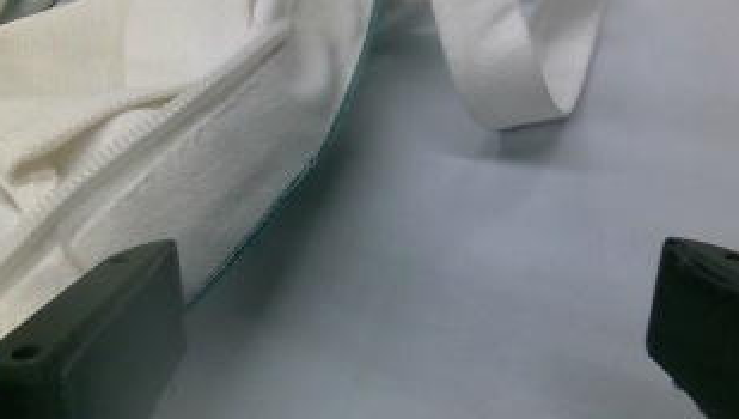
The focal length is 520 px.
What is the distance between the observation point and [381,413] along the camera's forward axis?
13.7 cm

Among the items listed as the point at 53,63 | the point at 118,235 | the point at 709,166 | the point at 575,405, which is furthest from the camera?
the point at 53,63

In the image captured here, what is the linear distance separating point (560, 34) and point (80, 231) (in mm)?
152

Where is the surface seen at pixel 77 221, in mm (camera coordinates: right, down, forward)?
(-56, 2, 100)

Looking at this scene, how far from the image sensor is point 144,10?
0.541 feet

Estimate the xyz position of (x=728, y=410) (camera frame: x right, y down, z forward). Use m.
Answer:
(0.052, 0.029, 0.074)

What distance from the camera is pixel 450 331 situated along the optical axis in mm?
143

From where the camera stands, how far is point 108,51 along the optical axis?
17.5cm

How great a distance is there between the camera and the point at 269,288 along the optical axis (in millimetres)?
164

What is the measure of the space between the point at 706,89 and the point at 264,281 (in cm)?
14.9

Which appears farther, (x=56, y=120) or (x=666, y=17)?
(x=666, y=17)

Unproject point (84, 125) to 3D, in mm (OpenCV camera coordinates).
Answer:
(-61, -18, 111)

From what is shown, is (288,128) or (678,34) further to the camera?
(678,34)

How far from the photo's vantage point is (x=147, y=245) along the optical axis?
0.313ft

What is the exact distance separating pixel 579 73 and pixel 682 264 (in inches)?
4.15

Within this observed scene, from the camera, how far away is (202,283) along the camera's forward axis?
0.365 feet

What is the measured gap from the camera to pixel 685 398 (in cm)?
12.1

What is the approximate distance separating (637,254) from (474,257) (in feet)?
0.143

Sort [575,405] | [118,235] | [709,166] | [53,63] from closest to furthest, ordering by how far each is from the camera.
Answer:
[118,235]
[575,405]
[709,166]
[53,63]

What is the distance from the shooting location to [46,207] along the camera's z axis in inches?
3.81

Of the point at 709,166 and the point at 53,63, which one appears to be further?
the point at 53,63

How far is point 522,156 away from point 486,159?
0.036 feet

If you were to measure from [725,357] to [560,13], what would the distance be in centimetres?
12.9
